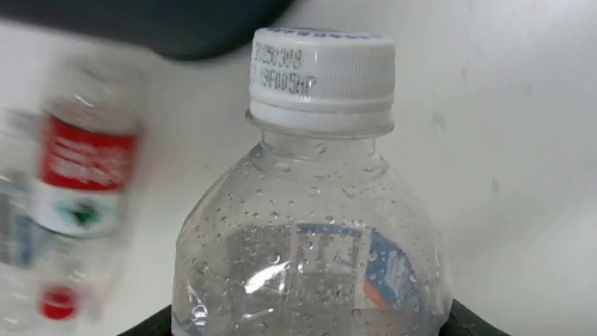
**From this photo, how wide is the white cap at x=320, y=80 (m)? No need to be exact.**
0.02 metres.

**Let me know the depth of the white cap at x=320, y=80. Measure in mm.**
97 millimetres.

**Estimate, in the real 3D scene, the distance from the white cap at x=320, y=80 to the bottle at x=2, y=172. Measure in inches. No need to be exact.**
16 inches.

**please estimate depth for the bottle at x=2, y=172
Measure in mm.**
385 millimetres.

